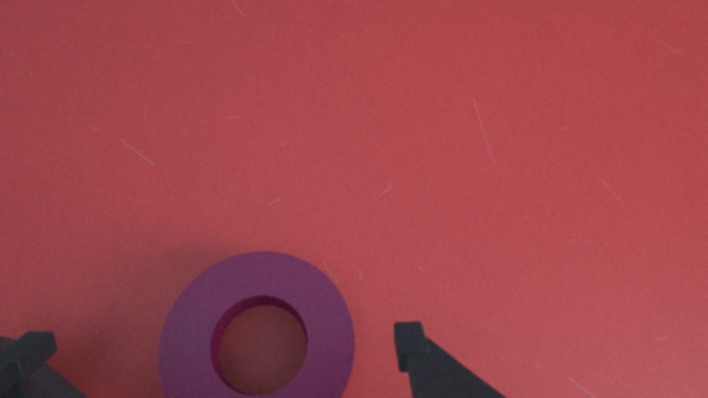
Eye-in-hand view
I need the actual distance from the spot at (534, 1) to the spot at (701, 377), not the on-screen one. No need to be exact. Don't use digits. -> Twenty-one centimetres
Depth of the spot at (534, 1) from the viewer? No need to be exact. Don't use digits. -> Twenty-six centimetres
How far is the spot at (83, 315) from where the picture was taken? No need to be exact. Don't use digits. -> Sixteen centimetres
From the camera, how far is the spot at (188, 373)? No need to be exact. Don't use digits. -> Fourteen centimetres
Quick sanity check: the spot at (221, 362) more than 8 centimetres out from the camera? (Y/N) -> Y
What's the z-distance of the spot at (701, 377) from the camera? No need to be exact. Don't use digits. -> Eighteen centimetres
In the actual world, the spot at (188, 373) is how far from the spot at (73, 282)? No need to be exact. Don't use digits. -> Six centimetres
